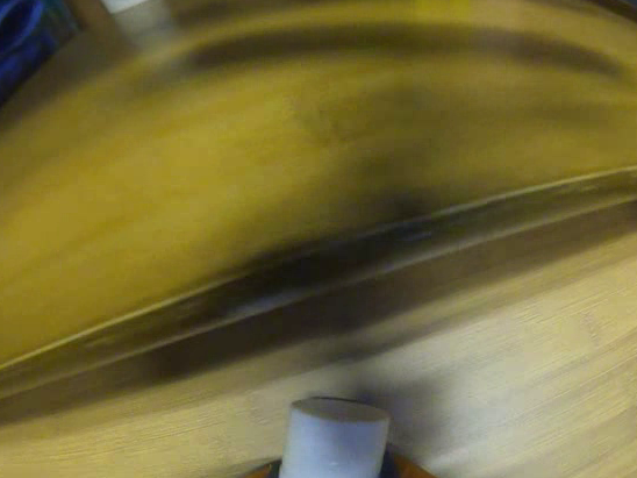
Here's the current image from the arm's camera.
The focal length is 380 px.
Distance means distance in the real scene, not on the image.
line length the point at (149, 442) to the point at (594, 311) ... 212 millimetres
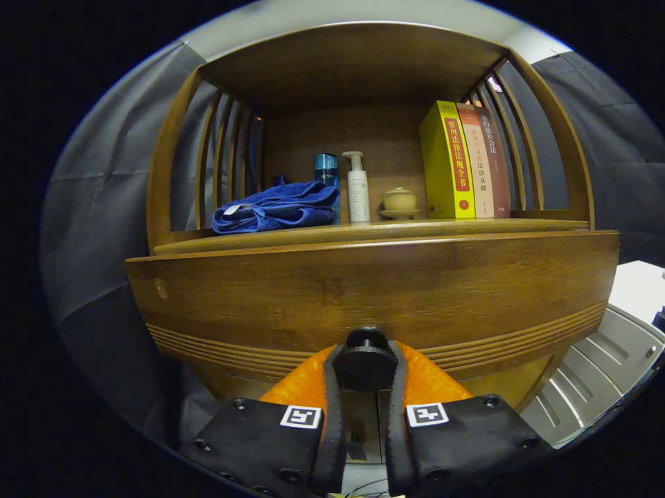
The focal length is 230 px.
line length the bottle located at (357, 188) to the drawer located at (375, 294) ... 419 millimetres
